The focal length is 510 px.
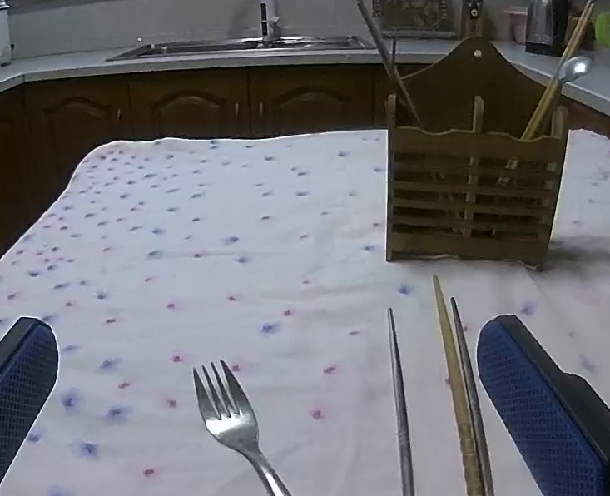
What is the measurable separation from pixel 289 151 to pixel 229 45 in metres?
1.24

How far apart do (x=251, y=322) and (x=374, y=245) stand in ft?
0.50

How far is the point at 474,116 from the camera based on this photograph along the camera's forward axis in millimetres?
402

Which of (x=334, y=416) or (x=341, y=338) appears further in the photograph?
(x=341, y=338)

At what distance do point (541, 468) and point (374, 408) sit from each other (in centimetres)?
22.0

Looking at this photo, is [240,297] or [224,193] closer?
[240,297]

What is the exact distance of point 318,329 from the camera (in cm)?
36.4

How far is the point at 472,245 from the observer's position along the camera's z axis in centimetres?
43.1

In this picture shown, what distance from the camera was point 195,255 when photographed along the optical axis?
461 mm

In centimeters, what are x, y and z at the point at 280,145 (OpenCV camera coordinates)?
(-3.5, -14.6, 73.6)

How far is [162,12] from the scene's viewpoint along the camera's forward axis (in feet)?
6.28

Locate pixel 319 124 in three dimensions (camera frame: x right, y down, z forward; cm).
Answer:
(4.4, -36.2, 151.4)

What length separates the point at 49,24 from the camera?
6.217 feet

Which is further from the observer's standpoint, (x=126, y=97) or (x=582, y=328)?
(x=126, y=97)

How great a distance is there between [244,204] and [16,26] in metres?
1.99

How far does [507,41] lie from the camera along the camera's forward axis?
6.306ft

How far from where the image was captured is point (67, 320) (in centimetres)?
36.9
